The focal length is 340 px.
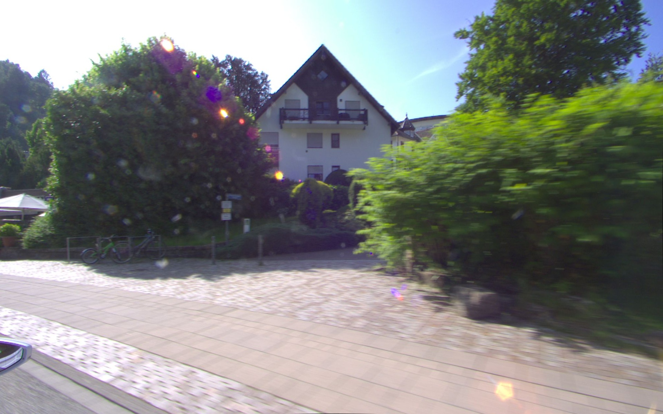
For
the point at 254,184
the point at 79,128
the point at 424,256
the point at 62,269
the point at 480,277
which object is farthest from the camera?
the point at 254,184

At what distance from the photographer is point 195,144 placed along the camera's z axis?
593 inches

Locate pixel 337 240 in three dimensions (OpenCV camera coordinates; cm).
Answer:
(21, 101, 1317)

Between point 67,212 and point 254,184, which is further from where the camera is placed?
point 254,184

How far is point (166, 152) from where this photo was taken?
15473 millimetres

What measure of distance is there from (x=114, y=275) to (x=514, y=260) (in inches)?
374

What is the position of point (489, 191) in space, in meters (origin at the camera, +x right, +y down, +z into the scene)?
(2.49, -0.34, 5.35)

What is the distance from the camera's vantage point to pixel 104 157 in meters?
13.9

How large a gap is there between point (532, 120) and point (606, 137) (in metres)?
1.03

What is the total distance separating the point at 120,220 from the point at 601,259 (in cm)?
1846

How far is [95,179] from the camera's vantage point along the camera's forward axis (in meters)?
13.7

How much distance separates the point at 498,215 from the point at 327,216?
12.9 meters

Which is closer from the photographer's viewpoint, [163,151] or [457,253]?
[457,253]

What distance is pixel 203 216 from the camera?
61.2ft

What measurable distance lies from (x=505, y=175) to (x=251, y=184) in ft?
58.2

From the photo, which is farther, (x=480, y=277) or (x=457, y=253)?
(x=457, y=253)

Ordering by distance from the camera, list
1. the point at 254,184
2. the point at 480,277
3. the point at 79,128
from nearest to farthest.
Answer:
1. the point at 480,277
2. the point at 79,128
3. the point at 254,184

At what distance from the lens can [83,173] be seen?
540 inches

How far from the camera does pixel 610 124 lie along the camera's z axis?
13.8 ft

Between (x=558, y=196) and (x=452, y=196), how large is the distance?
1535mm

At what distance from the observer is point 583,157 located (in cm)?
442

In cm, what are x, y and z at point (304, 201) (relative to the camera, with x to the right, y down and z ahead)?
(-120, -47, 1474)

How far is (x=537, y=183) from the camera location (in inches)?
187
